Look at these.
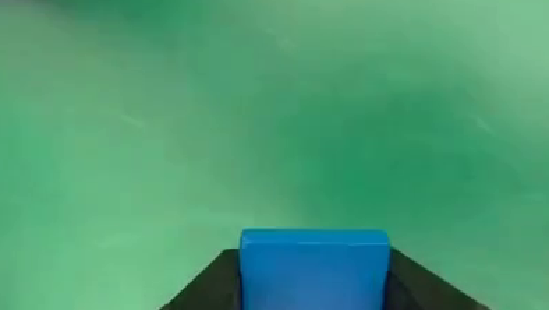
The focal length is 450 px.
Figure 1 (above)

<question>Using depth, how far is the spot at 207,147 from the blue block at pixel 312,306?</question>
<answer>7.0 cm</answer>
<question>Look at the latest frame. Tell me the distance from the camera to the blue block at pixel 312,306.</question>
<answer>9.1 cm</answer>
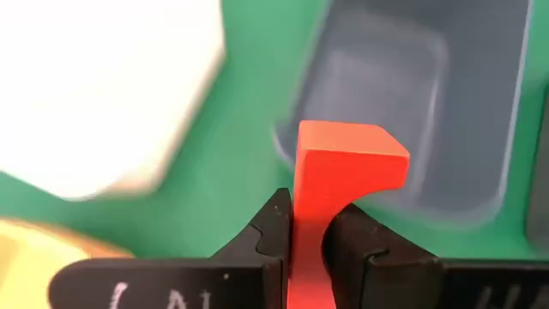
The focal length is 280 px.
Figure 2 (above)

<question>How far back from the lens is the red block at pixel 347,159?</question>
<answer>7.2 cm</answer>
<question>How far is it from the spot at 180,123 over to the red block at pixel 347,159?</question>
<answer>19.2 cm</answer>
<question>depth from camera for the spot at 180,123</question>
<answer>23.3 cm</answer>
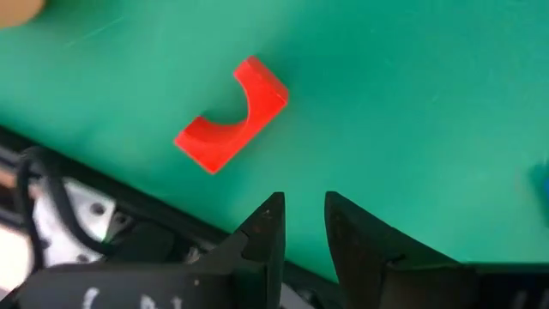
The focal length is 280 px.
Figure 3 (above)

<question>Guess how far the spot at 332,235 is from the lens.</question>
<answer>9.1 cm</answer>
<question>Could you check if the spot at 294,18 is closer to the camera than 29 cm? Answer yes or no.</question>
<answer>yes</answer>
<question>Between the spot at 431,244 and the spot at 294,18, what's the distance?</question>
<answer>17.3 cm</answer>
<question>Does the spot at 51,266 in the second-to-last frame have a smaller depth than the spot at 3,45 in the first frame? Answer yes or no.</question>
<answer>no</answer>
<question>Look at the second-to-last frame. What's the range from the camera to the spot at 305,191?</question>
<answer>7.6 cm</answer>
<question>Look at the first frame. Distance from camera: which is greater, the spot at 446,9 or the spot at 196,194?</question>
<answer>the spot at 196,194</answer>
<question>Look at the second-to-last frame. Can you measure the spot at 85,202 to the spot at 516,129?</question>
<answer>40.4 cm</answer>
